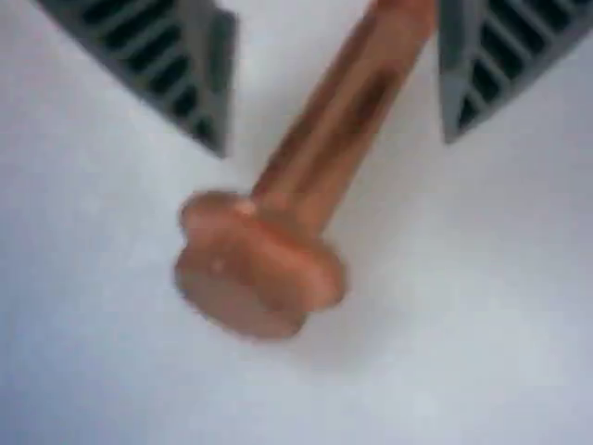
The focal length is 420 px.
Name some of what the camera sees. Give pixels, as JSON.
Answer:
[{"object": "copper bolt", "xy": [270, 260]}]

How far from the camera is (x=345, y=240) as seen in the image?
0.537 ft

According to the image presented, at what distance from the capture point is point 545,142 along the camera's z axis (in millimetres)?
142

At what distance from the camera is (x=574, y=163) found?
0.470ft

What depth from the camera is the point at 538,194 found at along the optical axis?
0.148 metres

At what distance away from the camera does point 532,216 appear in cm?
15.2

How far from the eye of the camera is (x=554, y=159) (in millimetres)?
144

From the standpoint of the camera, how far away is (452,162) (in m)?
0.148
